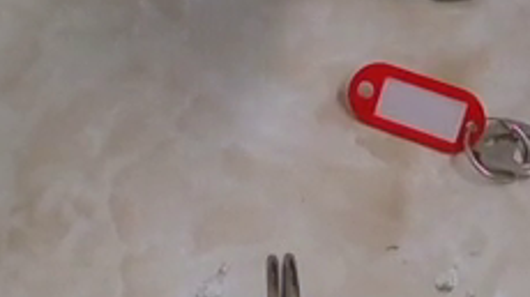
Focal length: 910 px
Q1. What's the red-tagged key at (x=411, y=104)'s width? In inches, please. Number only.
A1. 0.8

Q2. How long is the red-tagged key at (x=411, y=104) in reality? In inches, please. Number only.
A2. 1.9

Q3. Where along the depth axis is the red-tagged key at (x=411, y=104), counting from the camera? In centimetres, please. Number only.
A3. 31.3

